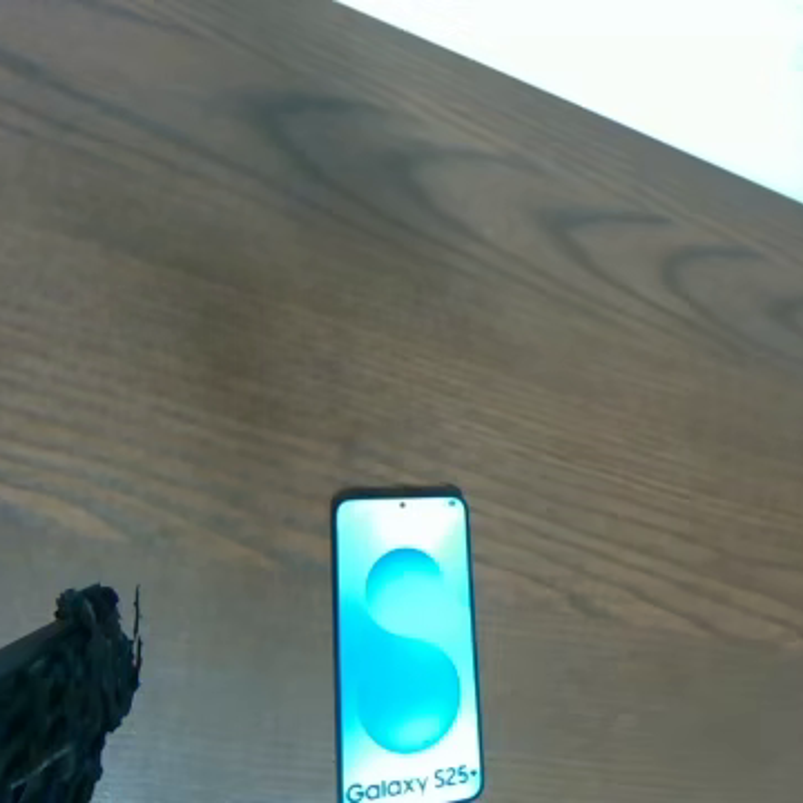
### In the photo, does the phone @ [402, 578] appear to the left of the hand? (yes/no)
Yes

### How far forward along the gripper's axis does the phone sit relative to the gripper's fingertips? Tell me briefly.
The phone is 231mm ahead.

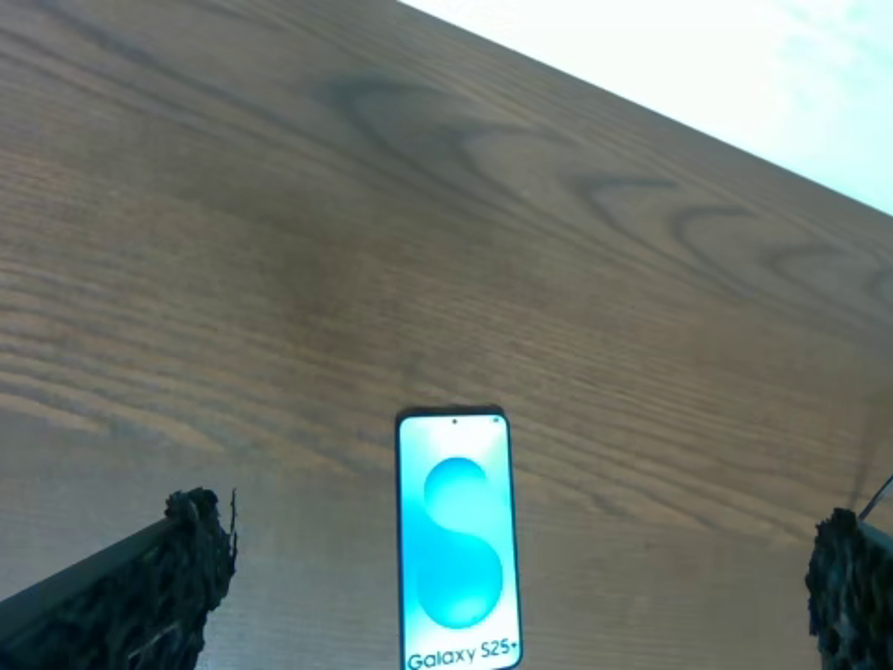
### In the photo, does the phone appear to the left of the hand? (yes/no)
Yes

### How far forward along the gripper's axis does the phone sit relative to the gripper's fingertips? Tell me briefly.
The phone is 228mm ahead.

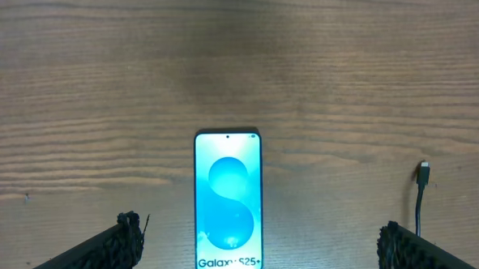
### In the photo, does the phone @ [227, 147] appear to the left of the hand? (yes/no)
Yes

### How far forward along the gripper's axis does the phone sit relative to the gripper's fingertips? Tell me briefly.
The phone is 191mm ahead.

